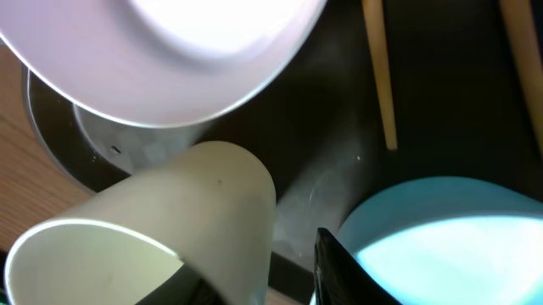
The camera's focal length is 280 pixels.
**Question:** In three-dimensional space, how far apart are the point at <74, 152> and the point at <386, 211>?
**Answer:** I get 0.168 m.

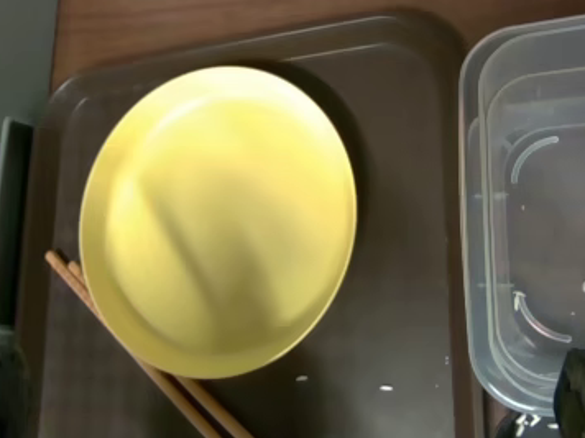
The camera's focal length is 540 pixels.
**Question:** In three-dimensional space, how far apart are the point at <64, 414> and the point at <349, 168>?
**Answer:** I get 0.249 m.

